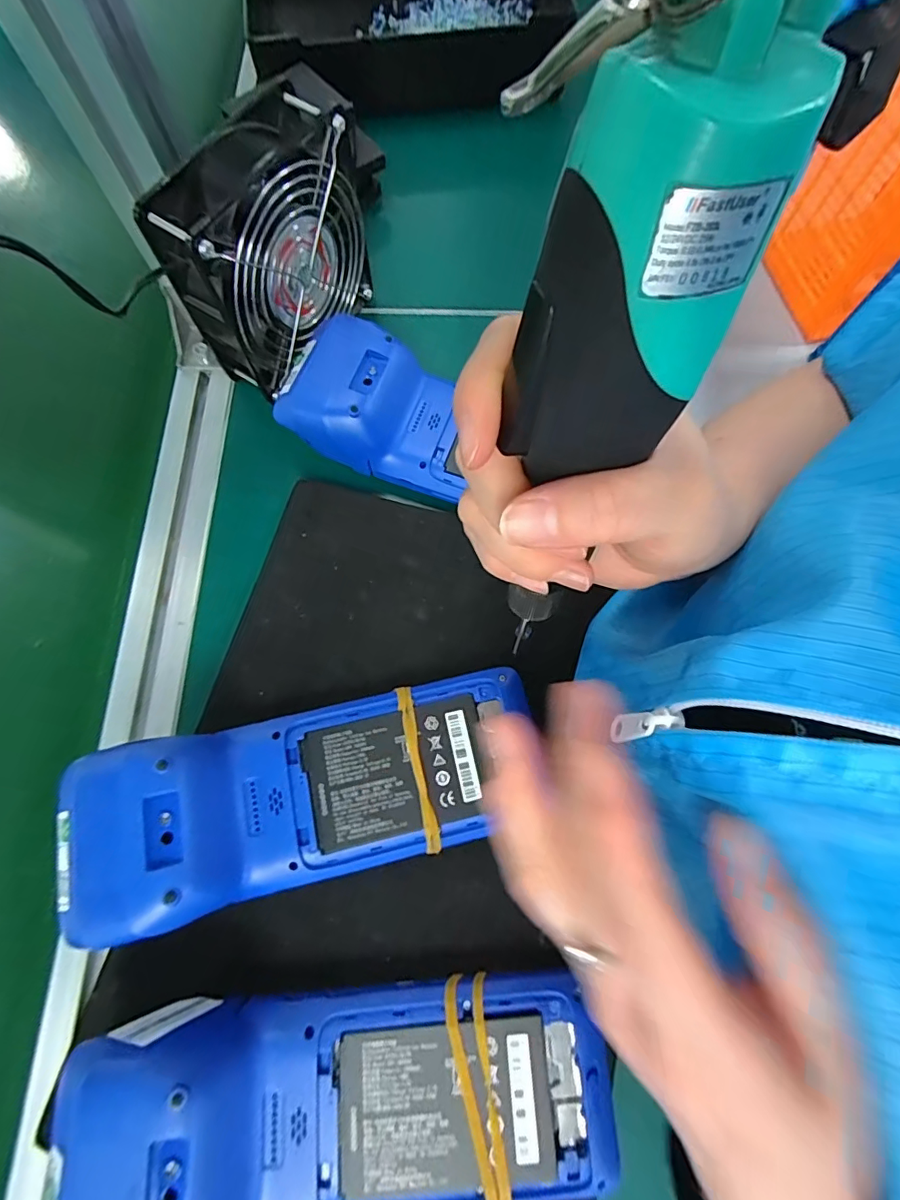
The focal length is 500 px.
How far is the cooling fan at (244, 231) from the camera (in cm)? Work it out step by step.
Edge pixels: (375, 147), (196, 330)
Physical size ≈ 15.3 cm
Size in the image = √((375 − 196)² + (330 − 147)²) = 256 px
Distance = focal length × physical size / size in the image = 500 × 15.3 / 256 = 29.9 cm
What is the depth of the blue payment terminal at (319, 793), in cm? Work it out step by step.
Edge pixels: (57, 826), (525, 709)
Physical size ≈ 23.7 cm
Size in the image = √((525 − 57)² + (826 − 709)²) = 482 px
Distance = focal length × physical size / size in the image = 500 × 23.7 / 482 = 24.6 cm
